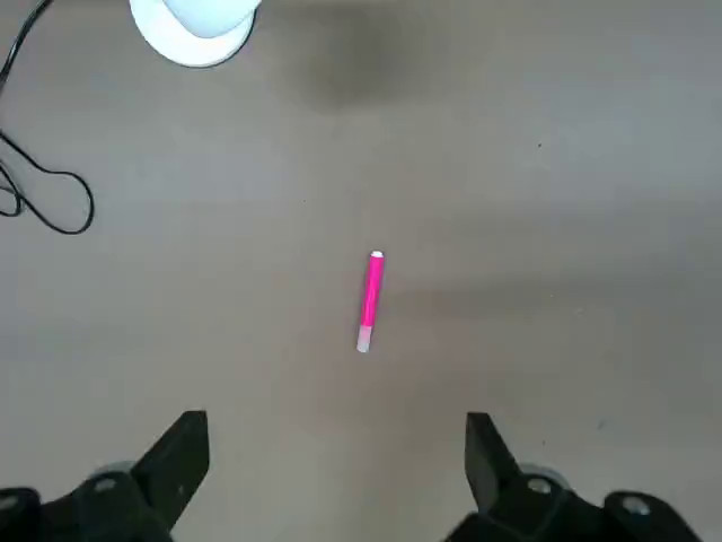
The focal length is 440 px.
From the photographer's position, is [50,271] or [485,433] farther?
[50,271]

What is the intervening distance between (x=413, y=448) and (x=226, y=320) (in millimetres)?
312

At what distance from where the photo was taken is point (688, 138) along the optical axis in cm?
54.3

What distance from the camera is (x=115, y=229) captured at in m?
0.55

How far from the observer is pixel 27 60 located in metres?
0.51

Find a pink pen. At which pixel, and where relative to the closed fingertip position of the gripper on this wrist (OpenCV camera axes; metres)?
(370,299), offset (0.018, -0.022, 0.403)

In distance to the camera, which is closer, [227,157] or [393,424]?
[227,157]

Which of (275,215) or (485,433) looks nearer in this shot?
(485,433)

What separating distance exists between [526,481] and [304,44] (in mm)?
537

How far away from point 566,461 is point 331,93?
0.59 m

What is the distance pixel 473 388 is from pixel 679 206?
1.171 ft

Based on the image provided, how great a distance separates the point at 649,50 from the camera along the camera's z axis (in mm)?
524

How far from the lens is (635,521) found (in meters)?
0.08

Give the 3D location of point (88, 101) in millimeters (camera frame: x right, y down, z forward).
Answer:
(-330, -212, 521)

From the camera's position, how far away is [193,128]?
20.83 inches

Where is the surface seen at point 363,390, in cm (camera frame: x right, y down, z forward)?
(0.1, 15.3, 59.3)

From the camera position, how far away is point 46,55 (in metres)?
0.51

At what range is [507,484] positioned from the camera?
0.332ft
